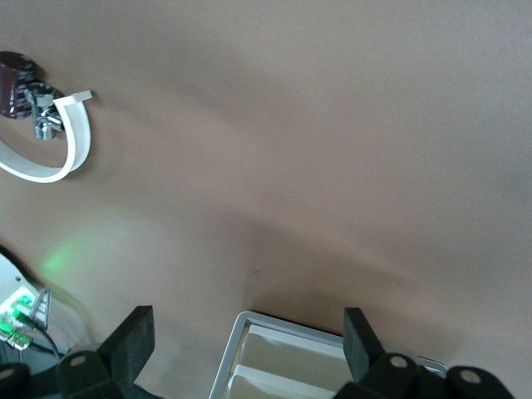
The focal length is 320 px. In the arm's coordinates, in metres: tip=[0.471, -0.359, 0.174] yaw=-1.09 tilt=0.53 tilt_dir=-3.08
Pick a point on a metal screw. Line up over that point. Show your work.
Metal screw: pixel (470, 376)
Spot straight below the gripper: (300, 169)
Gap right in the picture ~ 0.081 m
Gap up in the picture ~ 0.045 m (measured parallel to the ground, though from here the point appears below the landing spot)
Picture right, in the arm's axes = (cos(yaw), sin(yaw)) = (cos(-1.09), sin(-1.09)) = (0.462, -0.887)
Picture up, in the arm's axes = (-sin(yaw), cos(yaw)) = (0.887, 0.462)
Move = gap right * picture right + gap up * picture up = 0.081 * (0.462, -0.887) + 0.045 * (0.887, 0.462) = (0.077, -0.051) m
Goal = tip + move = (0.471, -0.359) + (0.077, -0.051) = (0.548, -0.410) m
Length of the move = sqrt(0.077**2 + (-0.051)**2) = 0.092 m
Already lined up (within 0.02 m)? 0.092 >= 0.02, so no
